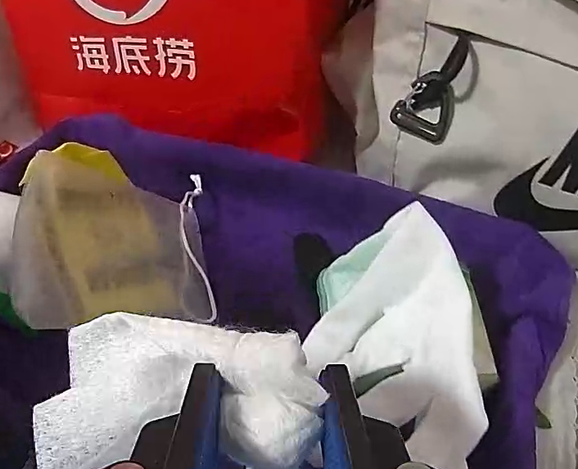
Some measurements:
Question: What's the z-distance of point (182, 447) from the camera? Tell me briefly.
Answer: Around 8.3 centimeters.

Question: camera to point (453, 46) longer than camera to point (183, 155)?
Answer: No

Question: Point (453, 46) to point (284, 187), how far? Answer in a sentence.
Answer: They're about 13.3 centimeters apart.

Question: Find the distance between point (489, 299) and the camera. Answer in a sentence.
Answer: The camera is 25.2 centimeters from point (489, 299).

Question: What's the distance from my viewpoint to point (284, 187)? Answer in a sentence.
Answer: It's roughly 31.0 centimeters from the lens.

